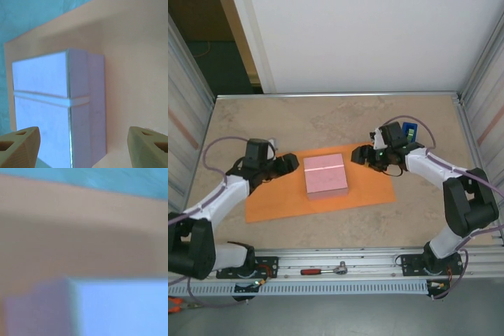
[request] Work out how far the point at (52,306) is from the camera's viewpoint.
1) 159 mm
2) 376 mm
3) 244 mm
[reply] 1)
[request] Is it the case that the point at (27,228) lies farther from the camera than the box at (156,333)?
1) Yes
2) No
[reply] 1)
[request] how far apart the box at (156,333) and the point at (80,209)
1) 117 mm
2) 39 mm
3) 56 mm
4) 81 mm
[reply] 1)
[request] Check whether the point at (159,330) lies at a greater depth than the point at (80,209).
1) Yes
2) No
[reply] 2)
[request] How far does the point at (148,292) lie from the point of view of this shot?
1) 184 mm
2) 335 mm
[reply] 1)
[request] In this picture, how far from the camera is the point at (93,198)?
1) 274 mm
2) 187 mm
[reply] 1)
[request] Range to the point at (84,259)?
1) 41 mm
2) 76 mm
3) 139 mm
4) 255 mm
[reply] 4)
